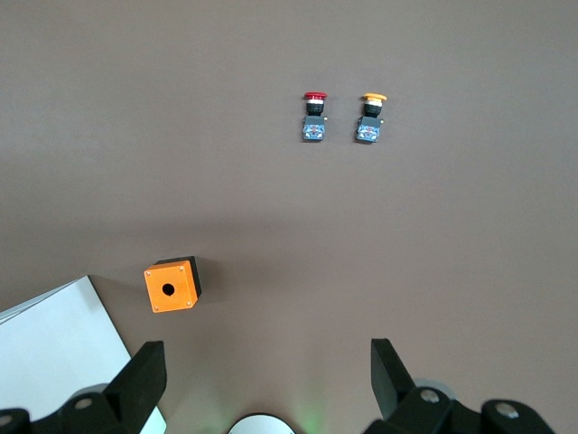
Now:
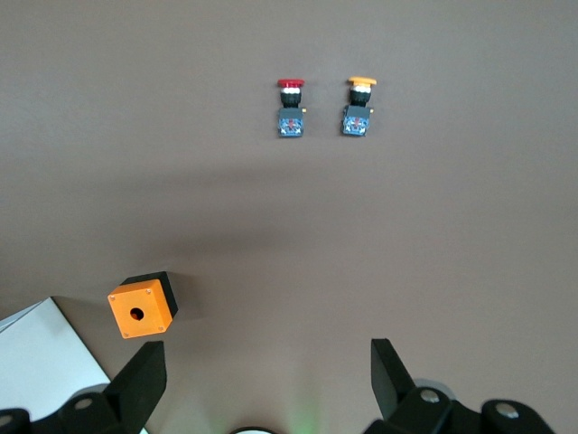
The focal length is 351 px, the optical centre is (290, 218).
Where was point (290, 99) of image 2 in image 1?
[314, 108]
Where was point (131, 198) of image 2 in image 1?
[170, 188]
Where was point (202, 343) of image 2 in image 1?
[221, 326]
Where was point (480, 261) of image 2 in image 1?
[473, 259]
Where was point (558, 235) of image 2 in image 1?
[541, 238]
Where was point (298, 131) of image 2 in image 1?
[320, 135]
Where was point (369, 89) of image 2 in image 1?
[380, 104]
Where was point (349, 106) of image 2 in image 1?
[363, 117]
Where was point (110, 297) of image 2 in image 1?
[146, 273]
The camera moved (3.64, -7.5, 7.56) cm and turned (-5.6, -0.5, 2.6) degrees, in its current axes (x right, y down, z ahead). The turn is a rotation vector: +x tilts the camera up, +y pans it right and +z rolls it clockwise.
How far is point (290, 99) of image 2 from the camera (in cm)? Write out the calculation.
In image 1: (314, 108)
Lens distortion: small
Without the rotation = (314, 108) rotated by (5.6, 0.5, -2.6) degrees = (312, 68)
Shift in y = 68 - 99 = -31 px
Pixels from centre = 68 - 218 = -150 px
Depth = (focal length · move down - pixels from centre · move ahead) / shift = (351 · (-7.5) - (-150) · 7.56) / (-31) = (-2632.5 - (-1134)) / (-31) = -1498.5 / (-31) = 48.3 cm
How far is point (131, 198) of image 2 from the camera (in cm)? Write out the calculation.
In image 1: (170, 188)
Lens distortion: small
Without the rotation = (170, 188) rotated by (5.6, 0.5, -2.6) degrees = (170, 159)
Shift in x = 170 - 131 = 39 px
Pixels from centre = 170 - 290 = -120 px
Depth = (focal length · move right - pixels from centre · move ahead) / shift = (351 · 3.64 - (-120) · 7.56) / 39 = (1277.64 - (-907.2)) / 39 = 2184.84 / 39 = 56.0 cm
